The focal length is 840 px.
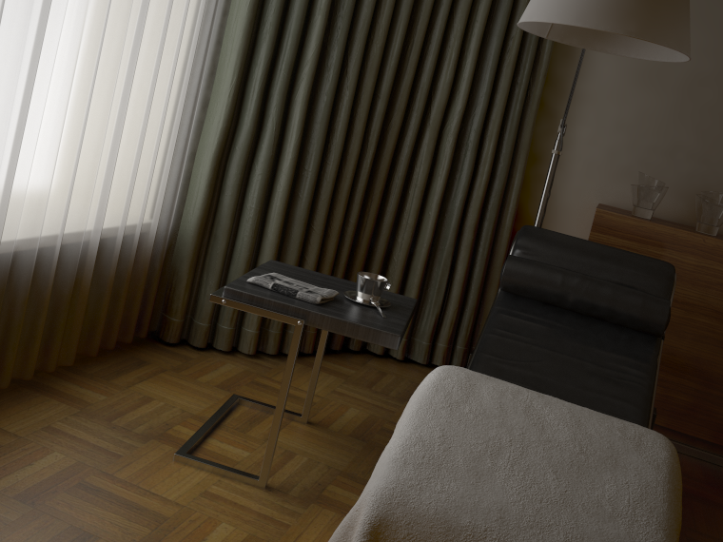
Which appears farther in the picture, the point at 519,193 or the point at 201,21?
the point at 519,193

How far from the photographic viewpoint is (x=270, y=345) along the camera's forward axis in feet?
11.5

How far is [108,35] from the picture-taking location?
2.53m

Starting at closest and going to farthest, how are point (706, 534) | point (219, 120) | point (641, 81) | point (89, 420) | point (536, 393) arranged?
point (536, 393) → point (89, 420) → point (706, 534) → point (219, 120) → point (641, 81)

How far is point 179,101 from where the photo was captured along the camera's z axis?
2988 millimetres

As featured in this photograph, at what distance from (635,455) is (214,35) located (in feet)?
6.89

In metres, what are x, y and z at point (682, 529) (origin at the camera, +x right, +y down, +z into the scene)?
(1.04, 0.83, 2.88)

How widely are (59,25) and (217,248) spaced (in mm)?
1237

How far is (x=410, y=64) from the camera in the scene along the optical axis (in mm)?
3488

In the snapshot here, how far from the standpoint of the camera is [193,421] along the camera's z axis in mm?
2757

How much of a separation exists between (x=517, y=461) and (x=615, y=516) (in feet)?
0.73

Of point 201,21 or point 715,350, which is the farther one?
point 715,350

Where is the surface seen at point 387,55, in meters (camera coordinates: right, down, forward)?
(0.11, -0.90, 3.43)

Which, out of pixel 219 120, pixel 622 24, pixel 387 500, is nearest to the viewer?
pixel 387 500

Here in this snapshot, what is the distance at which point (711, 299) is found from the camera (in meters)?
3.49

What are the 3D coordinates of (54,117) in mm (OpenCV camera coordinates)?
(-891, -443, 2393)

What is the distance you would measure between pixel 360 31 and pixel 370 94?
0.26 m

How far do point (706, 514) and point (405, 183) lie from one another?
5.64 ft

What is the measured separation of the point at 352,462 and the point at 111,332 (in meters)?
0.99

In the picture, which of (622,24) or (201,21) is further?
(201,21)

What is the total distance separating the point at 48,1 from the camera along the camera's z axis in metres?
2.20

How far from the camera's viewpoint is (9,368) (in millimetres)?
2549

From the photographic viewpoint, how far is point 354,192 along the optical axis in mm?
3552
